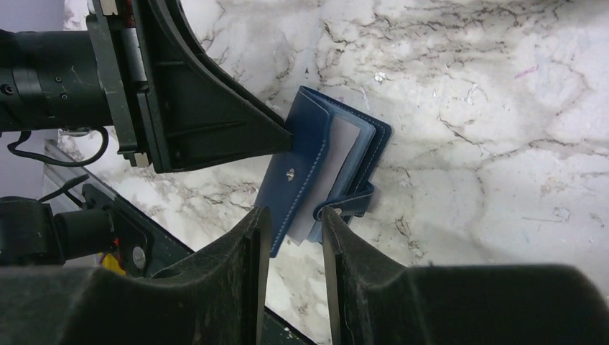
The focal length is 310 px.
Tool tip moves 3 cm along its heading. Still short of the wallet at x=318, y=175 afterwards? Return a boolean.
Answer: True
